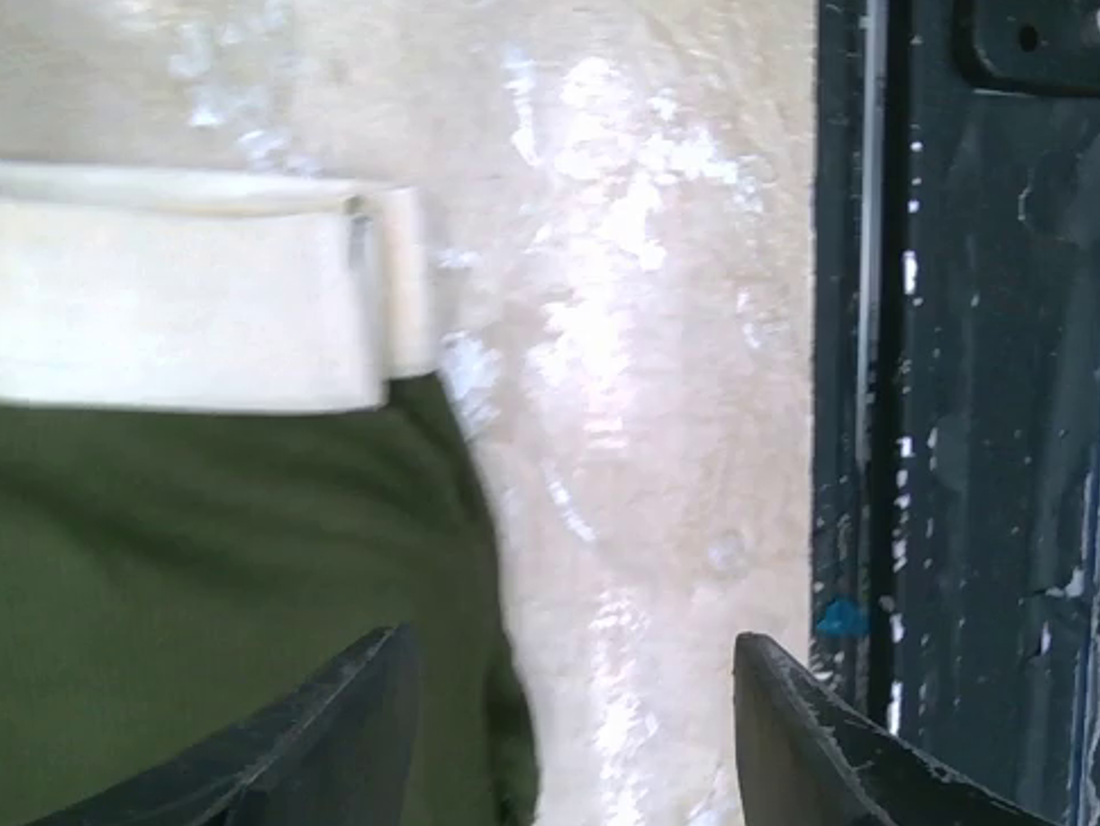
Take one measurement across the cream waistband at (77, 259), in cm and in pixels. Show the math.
Physical size ≈ 4.5 cm
Edges: (70, 404), (83, 166)
Size in pixels = √((83 - 70)² + (404 - 166)²) = 238 px
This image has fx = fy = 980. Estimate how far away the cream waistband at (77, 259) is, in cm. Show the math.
Depth = focal length × physical size / size in pixels = 980 × 4.5 / 238 = 18.5 cm
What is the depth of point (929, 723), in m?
0.258
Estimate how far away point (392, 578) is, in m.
0.209
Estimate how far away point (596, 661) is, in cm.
22.9
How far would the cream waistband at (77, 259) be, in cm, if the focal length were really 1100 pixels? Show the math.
Depth = focal length × physical size / size in pixels = 1100 × 4.5 / 238 = 20.8 cm
